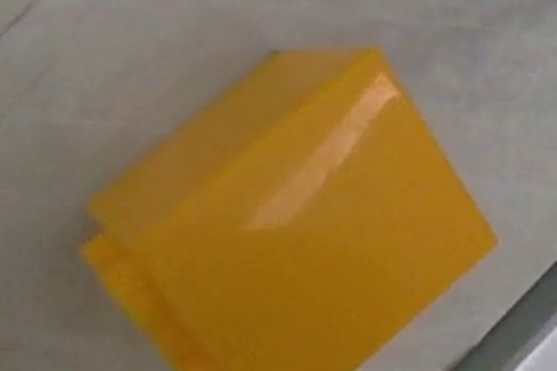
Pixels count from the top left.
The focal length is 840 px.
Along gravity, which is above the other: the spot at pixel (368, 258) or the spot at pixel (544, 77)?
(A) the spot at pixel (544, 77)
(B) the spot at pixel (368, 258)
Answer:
B
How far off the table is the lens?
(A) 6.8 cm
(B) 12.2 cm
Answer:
B
